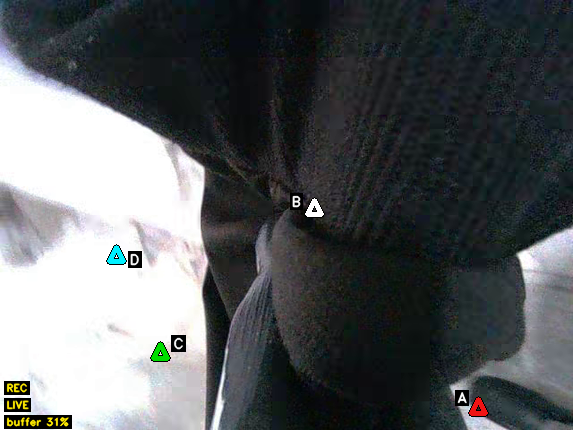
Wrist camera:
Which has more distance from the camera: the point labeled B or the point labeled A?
the point labeled A

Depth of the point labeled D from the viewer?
1.004 m

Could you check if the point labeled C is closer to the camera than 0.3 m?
no

